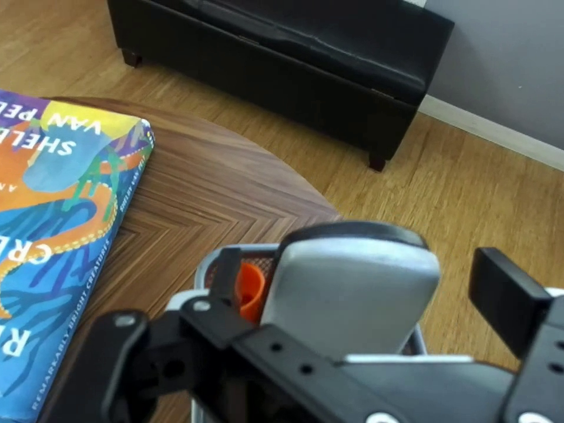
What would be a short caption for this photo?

Robot gripper over a wooden table

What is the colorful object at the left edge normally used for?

Reading

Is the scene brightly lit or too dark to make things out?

It's brightly lit, and most things are easy to make out.

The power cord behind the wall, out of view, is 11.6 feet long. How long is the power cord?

11.6 feet

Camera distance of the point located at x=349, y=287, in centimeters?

15.5 cm

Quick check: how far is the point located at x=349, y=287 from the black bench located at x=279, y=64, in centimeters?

137.2 cm

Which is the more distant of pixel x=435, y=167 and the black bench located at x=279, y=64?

pixel x=435, y=167

